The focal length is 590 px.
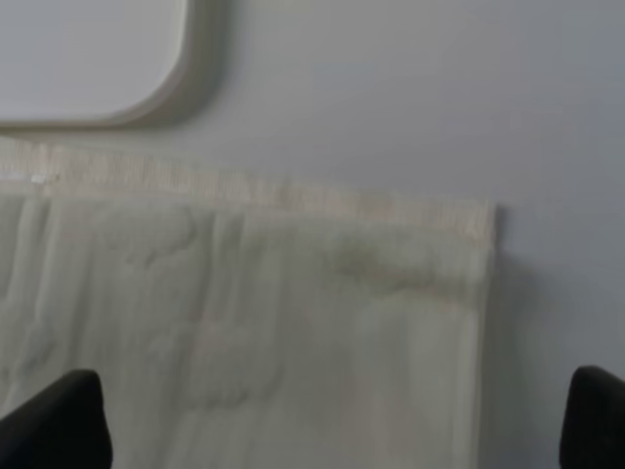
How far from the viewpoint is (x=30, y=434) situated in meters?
0.092

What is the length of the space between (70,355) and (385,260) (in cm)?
12.2

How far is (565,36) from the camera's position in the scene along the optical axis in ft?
0.798

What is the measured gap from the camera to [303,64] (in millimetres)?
253

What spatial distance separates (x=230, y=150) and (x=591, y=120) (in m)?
0.142

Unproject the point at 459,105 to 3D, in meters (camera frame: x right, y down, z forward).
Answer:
(0.058, -0.053, 0.240)

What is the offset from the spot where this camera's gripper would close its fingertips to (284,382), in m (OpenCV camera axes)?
(-0.013, 0.022, 0.094)

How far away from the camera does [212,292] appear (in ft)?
0.731

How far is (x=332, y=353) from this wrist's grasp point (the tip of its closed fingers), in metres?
0.096

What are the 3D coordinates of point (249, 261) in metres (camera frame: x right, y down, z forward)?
(-0.025, 0.009, 0.224)

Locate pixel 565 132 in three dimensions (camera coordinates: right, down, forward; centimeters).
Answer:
(9.7, -4.1, 23.2)

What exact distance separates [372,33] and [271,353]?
0.457 ft

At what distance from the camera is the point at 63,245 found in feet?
0.765

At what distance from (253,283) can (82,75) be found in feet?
0.411

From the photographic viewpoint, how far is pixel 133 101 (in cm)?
25.7

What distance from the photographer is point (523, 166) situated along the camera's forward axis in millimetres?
230

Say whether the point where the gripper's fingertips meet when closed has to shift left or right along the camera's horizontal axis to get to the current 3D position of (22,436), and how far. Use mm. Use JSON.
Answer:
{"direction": "left", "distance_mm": 47}

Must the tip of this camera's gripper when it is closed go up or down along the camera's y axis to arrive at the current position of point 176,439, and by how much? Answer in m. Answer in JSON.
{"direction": "down", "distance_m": 0.042}

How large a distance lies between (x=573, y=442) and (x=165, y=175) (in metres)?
0.182

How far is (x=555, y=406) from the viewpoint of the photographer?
0.676ft

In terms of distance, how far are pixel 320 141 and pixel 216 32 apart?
68 millimetres

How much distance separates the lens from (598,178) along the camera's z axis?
225 millimetres
